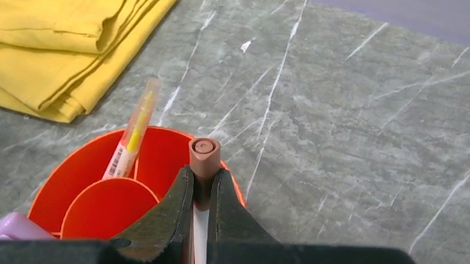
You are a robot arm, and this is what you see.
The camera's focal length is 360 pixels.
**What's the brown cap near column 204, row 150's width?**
12 mm

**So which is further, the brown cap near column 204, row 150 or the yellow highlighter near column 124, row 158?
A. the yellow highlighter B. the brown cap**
A

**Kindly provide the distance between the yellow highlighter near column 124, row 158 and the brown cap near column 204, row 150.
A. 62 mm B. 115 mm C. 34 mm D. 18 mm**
B

